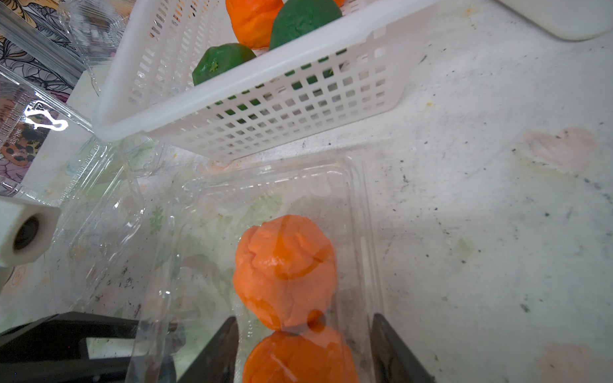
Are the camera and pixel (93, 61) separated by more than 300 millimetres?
Yes
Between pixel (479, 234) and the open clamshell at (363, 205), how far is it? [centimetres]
7.5
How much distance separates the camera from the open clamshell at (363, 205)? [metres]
0.176
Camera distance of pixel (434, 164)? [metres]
0.170
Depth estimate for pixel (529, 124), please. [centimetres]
15.8
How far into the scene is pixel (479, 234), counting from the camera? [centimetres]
14.4
